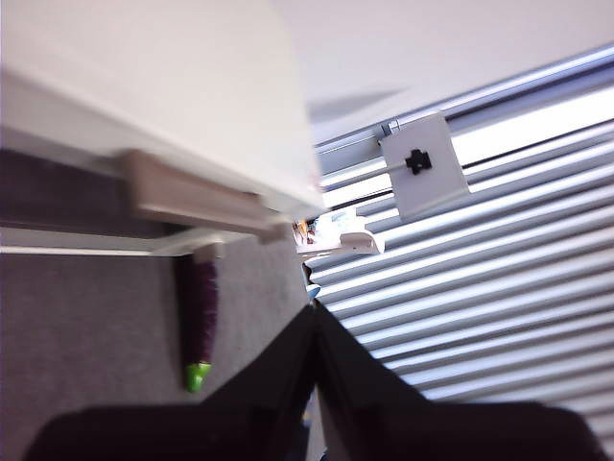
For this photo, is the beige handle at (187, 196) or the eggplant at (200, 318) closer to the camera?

the beige handle

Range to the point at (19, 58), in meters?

0.121 m

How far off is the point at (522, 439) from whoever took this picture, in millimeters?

51 mm

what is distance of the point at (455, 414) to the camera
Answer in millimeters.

55 mm

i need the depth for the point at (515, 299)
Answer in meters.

2.456 m

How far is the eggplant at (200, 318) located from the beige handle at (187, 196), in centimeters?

29.4 cm

